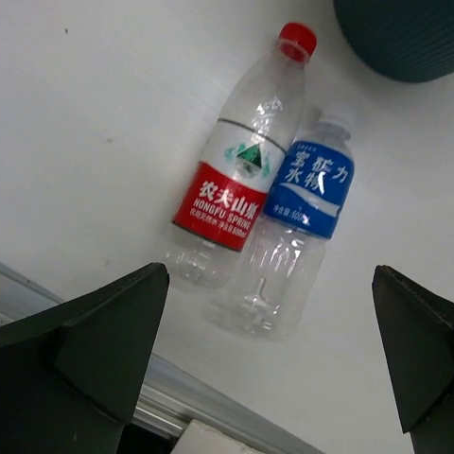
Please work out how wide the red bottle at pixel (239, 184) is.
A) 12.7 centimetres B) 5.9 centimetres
B
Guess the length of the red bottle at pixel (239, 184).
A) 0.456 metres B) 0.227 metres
B
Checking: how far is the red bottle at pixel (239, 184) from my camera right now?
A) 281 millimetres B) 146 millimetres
A
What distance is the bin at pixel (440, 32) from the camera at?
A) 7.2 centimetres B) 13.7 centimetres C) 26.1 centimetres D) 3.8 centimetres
C
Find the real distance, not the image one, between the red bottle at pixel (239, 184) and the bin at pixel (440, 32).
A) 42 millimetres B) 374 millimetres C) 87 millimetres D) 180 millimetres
D
